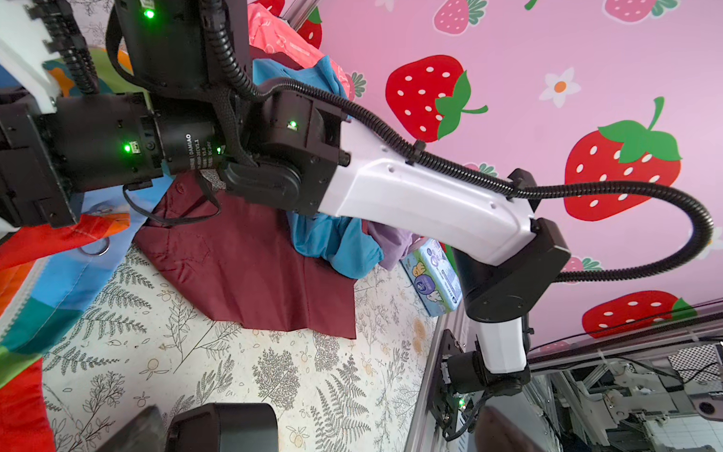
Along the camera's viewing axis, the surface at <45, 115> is 14 centimeters out.
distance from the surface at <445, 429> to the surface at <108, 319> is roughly 49 centimeters
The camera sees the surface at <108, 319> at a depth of 23 centimeters.
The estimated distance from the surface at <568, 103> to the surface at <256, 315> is 65 centimeters.
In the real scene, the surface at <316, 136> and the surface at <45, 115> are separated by 14 centimeters, point to point.
